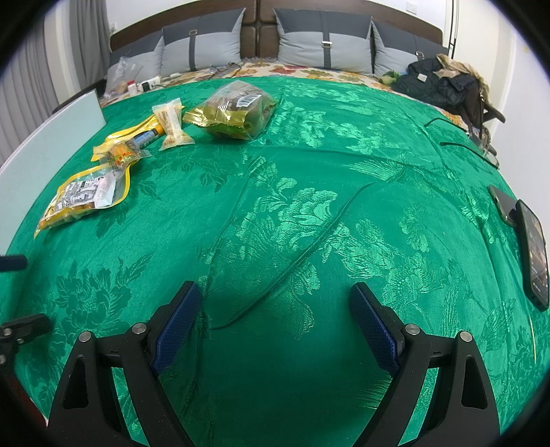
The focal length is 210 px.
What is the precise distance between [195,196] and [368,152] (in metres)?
0.186

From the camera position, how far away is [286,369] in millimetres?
91

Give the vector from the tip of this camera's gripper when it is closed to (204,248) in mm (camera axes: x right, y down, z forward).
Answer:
(-47, -22, 8)

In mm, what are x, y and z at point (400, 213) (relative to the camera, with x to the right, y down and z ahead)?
(108, -12, 154)

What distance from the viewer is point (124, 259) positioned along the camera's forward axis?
0.131 metres

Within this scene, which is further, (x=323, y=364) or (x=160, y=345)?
(x=323, y=364)

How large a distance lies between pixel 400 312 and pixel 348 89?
471 millimetres

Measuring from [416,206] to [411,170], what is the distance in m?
0.062

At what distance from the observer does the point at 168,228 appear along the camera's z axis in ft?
0.486

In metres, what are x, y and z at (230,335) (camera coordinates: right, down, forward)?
(-0.022, 0.058, 0.103)

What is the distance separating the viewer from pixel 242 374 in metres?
0.090

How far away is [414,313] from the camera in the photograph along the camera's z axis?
0.104m

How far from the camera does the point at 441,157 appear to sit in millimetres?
218

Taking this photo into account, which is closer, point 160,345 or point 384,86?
point 160,345

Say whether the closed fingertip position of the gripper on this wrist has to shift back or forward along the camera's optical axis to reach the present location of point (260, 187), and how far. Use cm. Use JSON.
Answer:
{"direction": "forward", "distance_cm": 4.3}

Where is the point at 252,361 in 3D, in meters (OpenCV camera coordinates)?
(-0.010, 0.069, 0.094)

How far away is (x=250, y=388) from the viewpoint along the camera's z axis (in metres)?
0.085

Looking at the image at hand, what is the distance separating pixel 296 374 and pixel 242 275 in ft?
0.217

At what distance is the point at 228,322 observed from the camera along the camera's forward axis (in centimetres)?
10.7

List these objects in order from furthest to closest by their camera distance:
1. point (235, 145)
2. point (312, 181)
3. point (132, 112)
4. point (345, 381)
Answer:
point (132, 112)
point (235, 145)
point (312, 181)
point (345, 381)

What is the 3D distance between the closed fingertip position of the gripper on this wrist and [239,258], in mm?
28

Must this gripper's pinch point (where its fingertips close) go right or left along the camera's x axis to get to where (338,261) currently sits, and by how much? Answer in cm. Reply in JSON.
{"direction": "right", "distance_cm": 4.1}

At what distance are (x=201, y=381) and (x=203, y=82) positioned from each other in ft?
2.041

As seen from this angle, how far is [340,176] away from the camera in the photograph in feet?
0.591

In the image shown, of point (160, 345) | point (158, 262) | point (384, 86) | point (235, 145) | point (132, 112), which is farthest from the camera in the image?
point (384, 86)

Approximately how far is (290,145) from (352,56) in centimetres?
116.3

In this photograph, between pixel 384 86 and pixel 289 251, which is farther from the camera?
pixel 384 86
